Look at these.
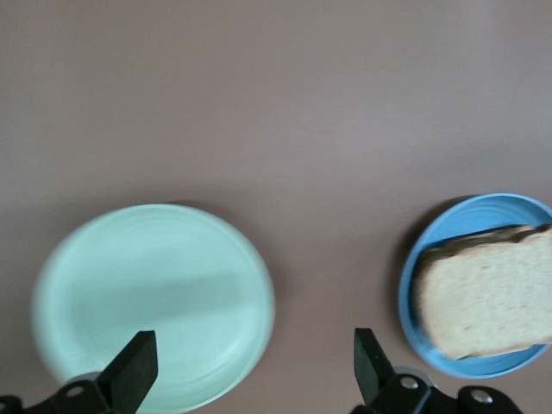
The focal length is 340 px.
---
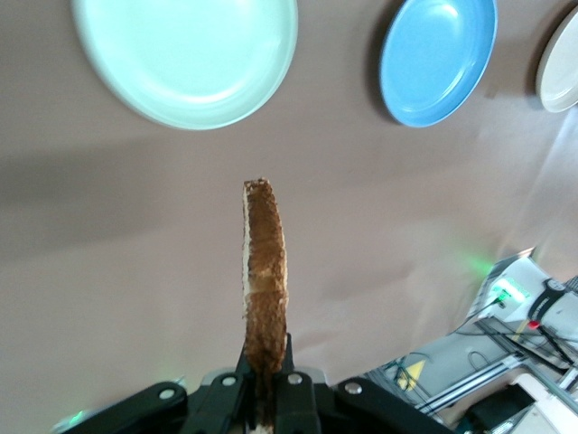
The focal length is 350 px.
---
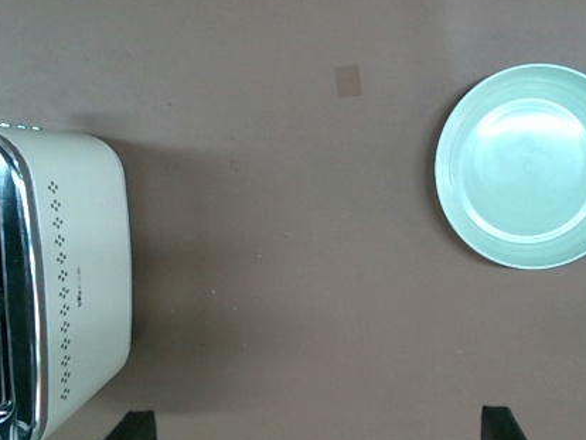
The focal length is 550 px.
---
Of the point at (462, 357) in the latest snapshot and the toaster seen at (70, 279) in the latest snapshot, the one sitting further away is the point at (462, 357) in the latest snapshot.
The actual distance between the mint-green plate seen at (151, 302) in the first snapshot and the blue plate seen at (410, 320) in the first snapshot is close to 26cm.
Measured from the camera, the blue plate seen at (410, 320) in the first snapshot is 34cm away.
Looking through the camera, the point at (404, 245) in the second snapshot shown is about 71cm away.
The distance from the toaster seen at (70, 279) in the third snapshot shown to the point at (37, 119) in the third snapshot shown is 21cm.
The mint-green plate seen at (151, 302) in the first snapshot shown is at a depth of 32cm.
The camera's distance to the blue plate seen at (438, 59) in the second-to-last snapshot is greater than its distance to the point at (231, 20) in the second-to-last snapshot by 14cm.
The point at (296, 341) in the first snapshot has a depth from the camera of 35cm.
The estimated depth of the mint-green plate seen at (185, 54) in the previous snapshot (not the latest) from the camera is 35cm.
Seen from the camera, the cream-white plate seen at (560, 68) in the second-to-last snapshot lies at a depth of 63cm.
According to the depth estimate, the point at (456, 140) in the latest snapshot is 52cm from the camera.
